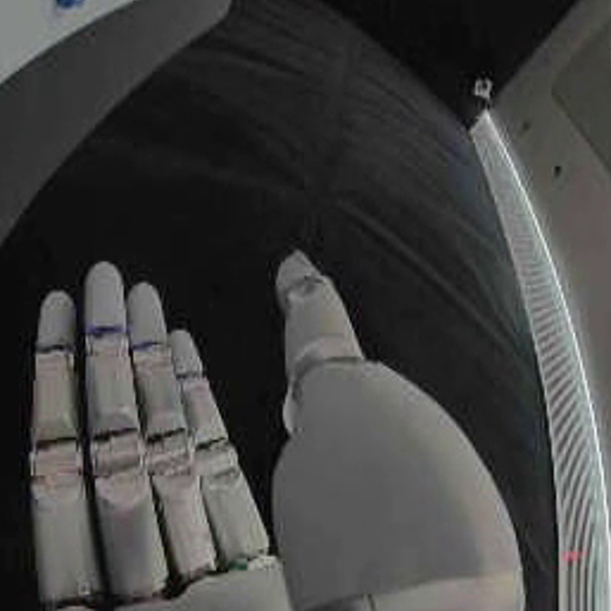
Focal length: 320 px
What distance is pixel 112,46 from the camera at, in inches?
Somewhere near 11.9 in.
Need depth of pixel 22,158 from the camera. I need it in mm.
Depth: 224 mm.
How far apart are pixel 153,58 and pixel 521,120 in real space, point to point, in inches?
About 115.7 in apart.
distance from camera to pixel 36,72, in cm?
Close to 19.8 cm.
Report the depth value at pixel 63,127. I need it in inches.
10.8 in.
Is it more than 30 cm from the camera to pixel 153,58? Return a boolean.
true
